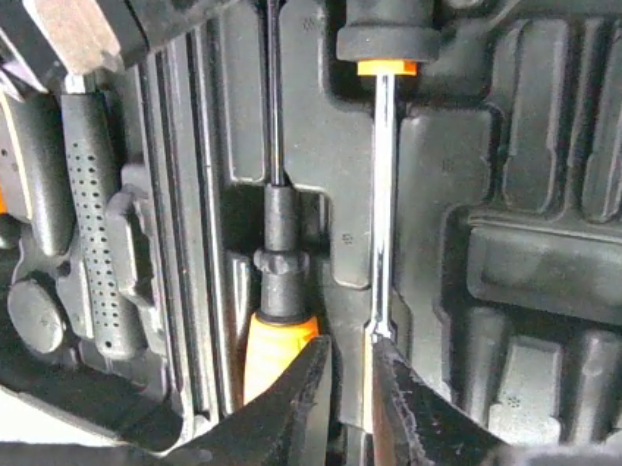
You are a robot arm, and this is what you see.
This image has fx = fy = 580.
fingertip distance (the screwdriver at column 283, row 326): 2.9 centimeters.
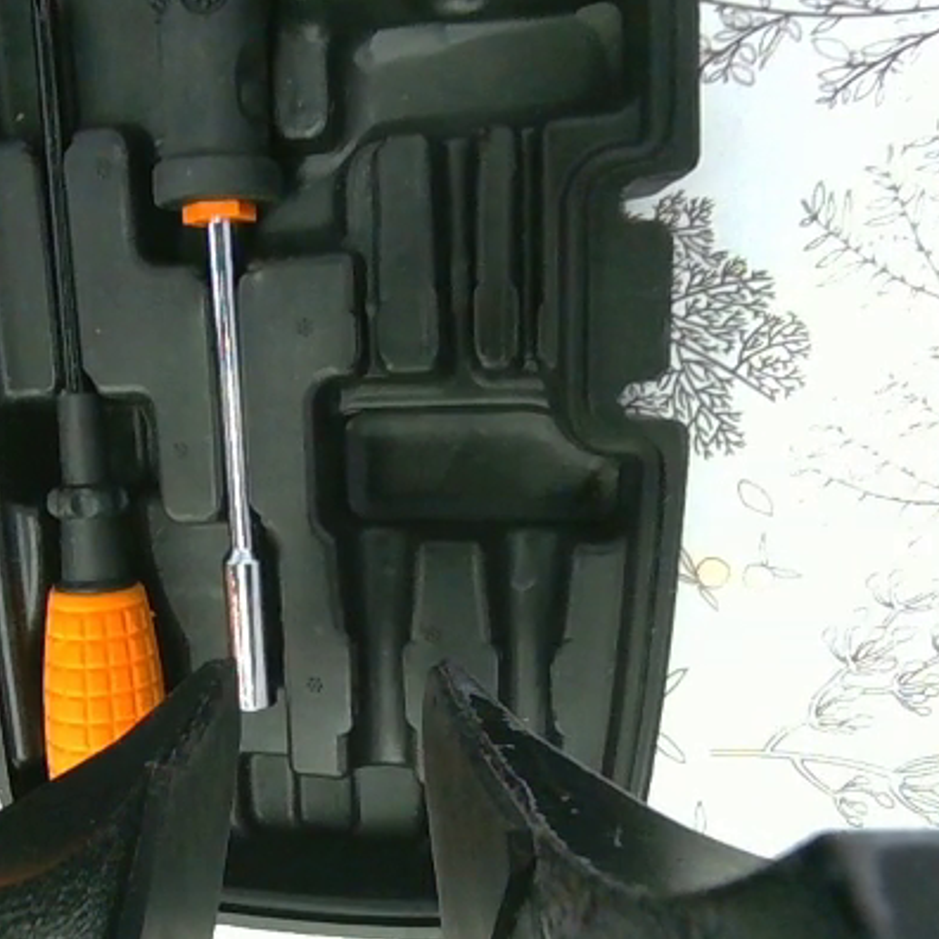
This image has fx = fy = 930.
fingertip distance (the screwdriver at column 216, row 169): 9.5 centimeters.
